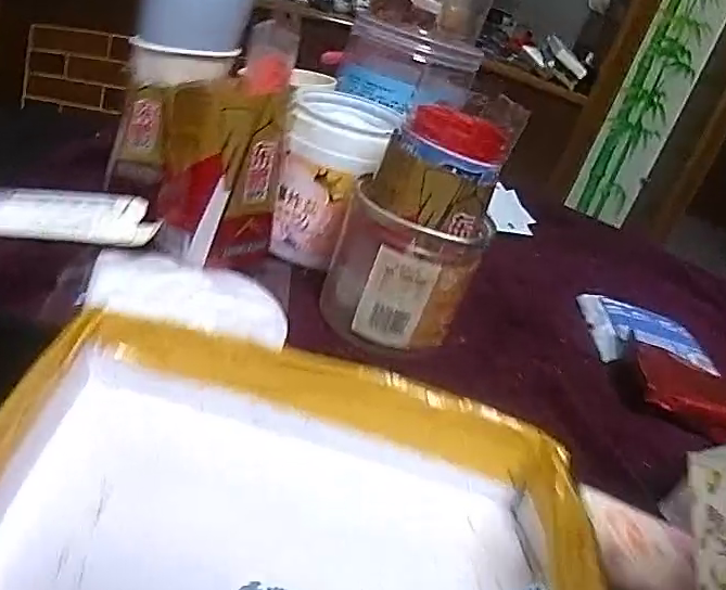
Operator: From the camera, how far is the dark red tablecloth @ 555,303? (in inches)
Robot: 20.7 inches
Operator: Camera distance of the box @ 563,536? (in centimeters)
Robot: 26.1 centimeters
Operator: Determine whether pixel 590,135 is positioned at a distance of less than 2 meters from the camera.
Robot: Yes
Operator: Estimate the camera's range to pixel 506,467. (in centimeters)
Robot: 29.5 centimeters
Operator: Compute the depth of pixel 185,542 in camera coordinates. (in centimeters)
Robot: 23.4 centimeters
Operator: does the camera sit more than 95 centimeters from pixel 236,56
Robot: No
